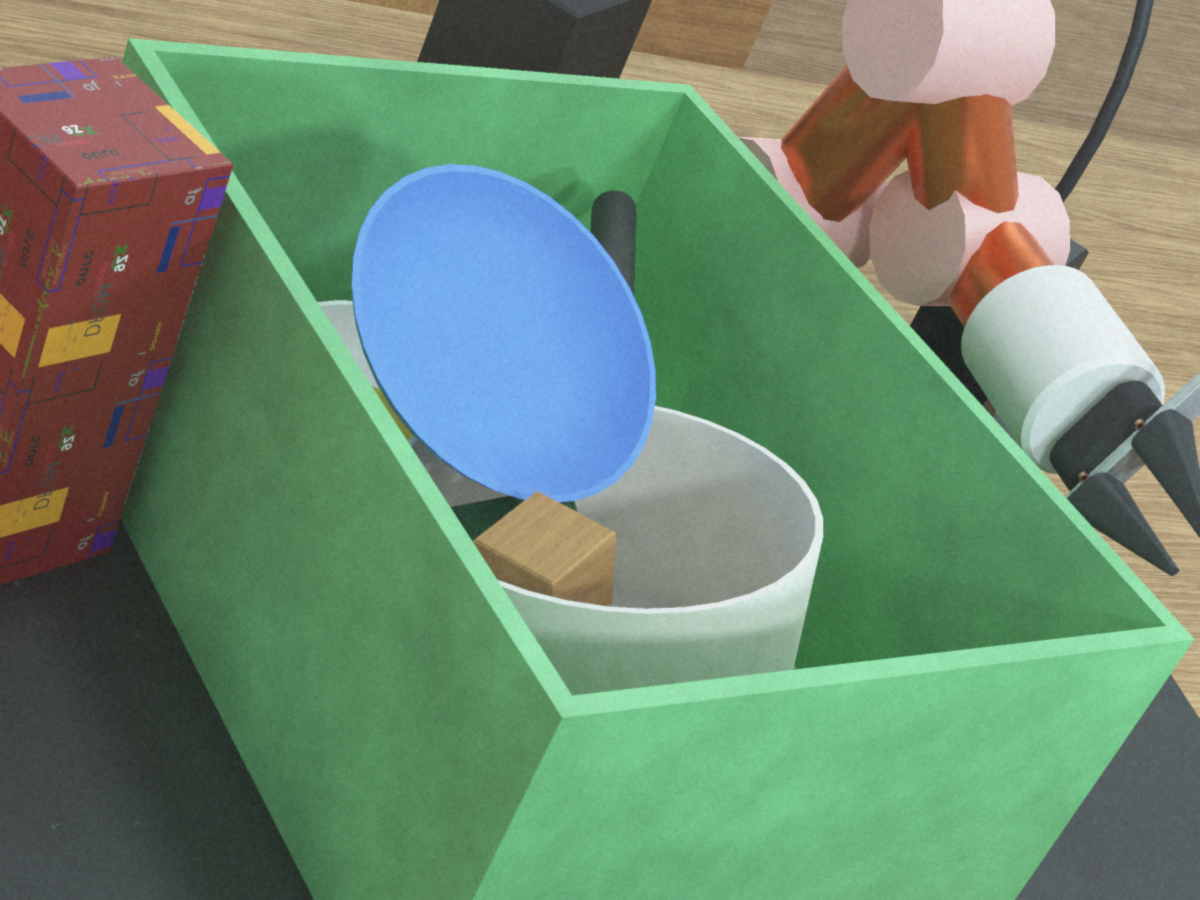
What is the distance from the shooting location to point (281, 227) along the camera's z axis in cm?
103.2

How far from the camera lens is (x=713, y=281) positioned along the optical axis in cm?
108.6

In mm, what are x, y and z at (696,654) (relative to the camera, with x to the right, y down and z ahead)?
(35, 74, 810)

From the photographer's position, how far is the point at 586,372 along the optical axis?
93.9 cm

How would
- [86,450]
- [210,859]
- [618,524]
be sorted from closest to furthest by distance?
1. [210,859]
2. [86,450]
3. [618,524]

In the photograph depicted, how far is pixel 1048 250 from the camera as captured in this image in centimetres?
109.9

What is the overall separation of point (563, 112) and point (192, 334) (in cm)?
25.6

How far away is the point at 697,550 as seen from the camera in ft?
3.130

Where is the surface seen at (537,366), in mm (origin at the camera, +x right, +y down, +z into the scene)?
(-26, -35, 933)

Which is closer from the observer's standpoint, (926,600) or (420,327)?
(420,327)

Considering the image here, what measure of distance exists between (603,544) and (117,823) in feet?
0.678

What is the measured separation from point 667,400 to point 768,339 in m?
0.084

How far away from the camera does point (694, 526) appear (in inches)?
37.45

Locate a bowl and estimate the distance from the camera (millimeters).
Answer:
(502, 333), 927 millimeters

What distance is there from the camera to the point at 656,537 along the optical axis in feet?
3.157

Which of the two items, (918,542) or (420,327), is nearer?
(420,327)

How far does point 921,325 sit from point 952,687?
441 mm

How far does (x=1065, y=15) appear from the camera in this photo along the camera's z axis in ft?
16.285
